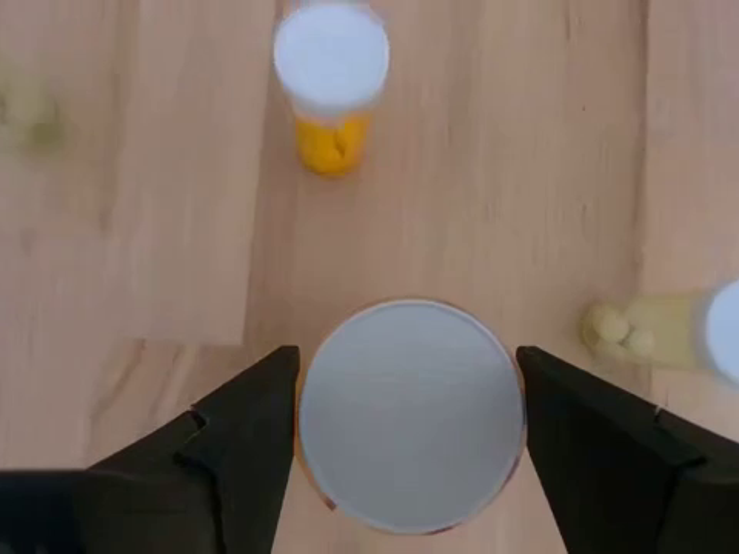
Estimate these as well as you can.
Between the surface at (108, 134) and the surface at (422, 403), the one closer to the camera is the surface at (422, 403).
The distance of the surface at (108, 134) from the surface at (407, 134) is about 10.2 cm.
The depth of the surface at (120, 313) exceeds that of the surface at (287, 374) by 7.4 cm.
